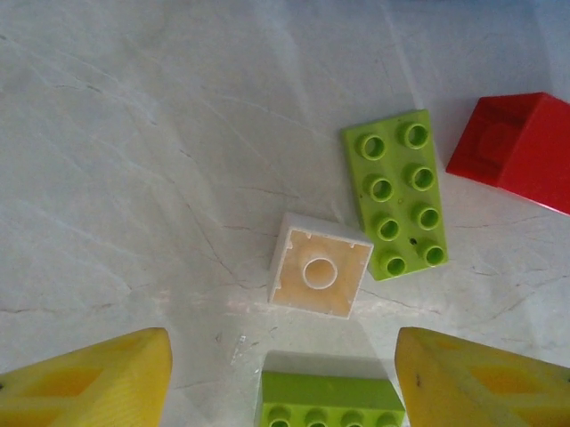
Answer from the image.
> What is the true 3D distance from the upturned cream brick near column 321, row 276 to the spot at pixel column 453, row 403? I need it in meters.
0.067 m
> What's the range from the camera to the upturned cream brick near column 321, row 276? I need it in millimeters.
128 mm
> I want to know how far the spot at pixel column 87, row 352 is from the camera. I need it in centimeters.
7.5 cm
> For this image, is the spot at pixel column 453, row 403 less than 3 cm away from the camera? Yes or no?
no
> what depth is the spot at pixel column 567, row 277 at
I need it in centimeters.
16.1 cm
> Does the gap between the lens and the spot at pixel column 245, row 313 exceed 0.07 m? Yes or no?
yes
